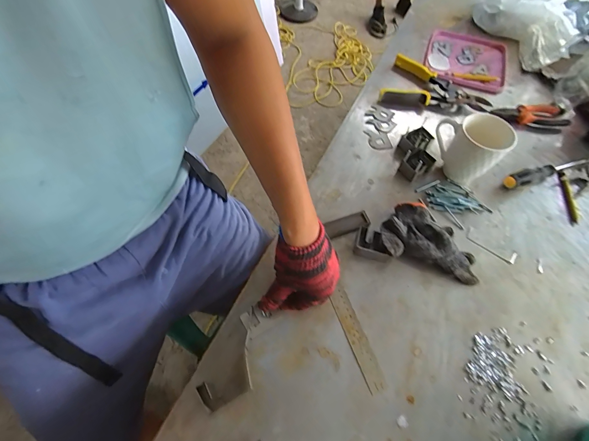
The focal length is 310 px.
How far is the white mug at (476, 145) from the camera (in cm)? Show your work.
Opposite edges: (436, 140), (517, 140)
Physical size ≈ 14.1 cm
Size in the image = 517 - 436 = 81 px
Depth = focal length * physical size / size in the image = 310 * 14.1 / 81 = 54.0 cm
